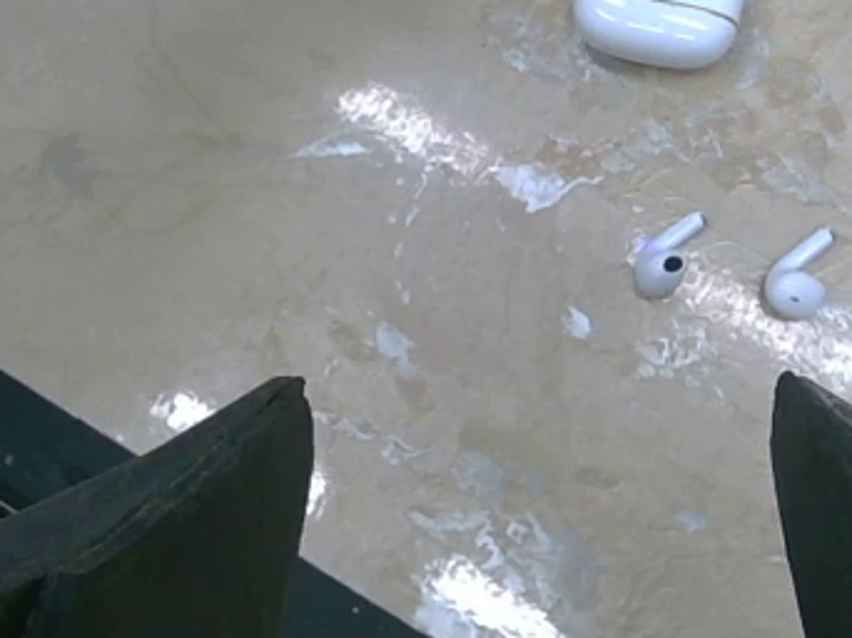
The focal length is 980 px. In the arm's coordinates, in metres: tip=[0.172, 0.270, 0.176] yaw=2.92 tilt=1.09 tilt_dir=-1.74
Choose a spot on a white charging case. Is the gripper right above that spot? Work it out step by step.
White charging case: at (658, 3)
Going straight down, the gripper lands at: (589, 447)
Offset right in the picture ≈ 0.023 m
Offset up in the picture ≈ 0.133 m
Picture right, in the arm's axes = (cos(yaw), sin(yaw)) = (cos(2.92), sin(2.92)) = (-0.976, 0.220)
Picture up, in the arm's axes = (-sin(yaw), cos(yaw)) = (-0.220, -0.976)
Move = offset right × picture right + offset up × picture up = 0.023 × (-0.976, 0.220) + 0.133 × (-0.220, -0.976) = (-0.052, -0.125) m
New position = tip + move = (0.172, 0.270) + (-0.052, -0.125) = (0.120, 0.145) m
Distance to move = √((-0.052)² + (-0.125)²) = 0.135 m
Lined up (within 0.02 m)? 0.135 ≥ 0.02, so no
